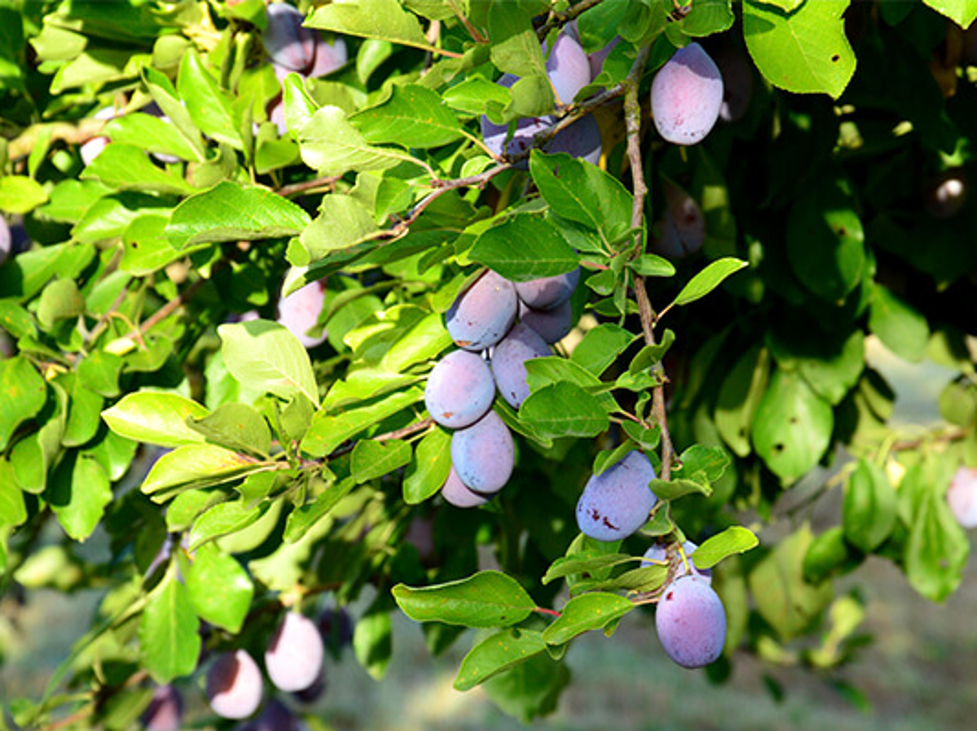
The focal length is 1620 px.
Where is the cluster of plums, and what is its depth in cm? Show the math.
Pixel: (490, 372)
Opposite edges: (450, 502), (521, 283)
Size in pixels = sqrt((521 - 450)^2 + (502 - 283)^2) = 230 px
Physical size ≈ 10.4 cm
Depth = focal length * physical size / size in pixels = 1620 * 10.4 / 230 = 73.3 cm
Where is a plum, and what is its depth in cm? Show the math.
Pixel: (686, 96)
Opposite edges: (679, 143), (695, 44)
Size in pixels = sqrt((695 - 679)^2 + (143 - 44)^2) = 100 px
Physical size ≈ 4.5 cm
Depth = focal length * physical size / size in pixels = 1620 * 4.5 / 100 = 72.9 cm
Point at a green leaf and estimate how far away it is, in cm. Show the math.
Pixel: (233, 217)
Opposite edges: (169, 222), (303, 211)
Size in pixels = sqrt((303 - 169)^2 + (222 - 211)^2) = 134 px
Physical size ≈ 5.8 cm
Depth = focal length * physical size / size in pixels = 1620 * 5.8 / 134 = 70.1 cm
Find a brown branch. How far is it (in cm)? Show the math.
Pixel: (638, 222)
Opposite edges: (638, 54), (664, 479)
Size in pixels = sqrt((664 - 638)^2 + (479 - 54)^2) = 426 px
Physical size ≈ 18.3 cm
Depth = focal length * physical size / size in pixels = 1620 * 18.3 / 426 = 69.6 cm
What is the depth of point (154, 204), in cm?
90.0
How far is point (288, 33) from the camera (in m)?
0.896
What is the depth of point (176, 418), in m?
0.754
